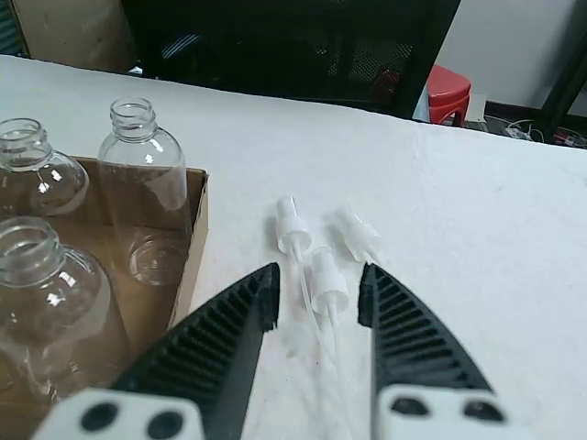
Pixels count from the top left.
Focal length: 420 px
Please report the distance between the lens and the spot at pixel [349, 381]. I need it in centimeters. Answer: I'd estimate 24.3 cm.
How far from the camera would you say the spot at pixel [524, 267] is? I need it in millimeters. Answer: Approximately 332 mm.
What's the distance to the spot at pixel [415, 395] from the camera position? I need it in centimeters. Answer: Roughly 7.5 cm.
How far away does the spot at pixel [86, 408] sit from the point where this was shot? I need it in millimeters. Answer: The spot at pixel [86, 408] sits about 72 mm away.
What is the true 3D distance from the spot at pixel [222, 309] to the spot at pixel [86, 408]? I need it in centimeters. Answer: About 4.4 cm apart.
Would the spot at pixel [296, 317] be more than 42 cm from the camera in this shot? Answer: No.
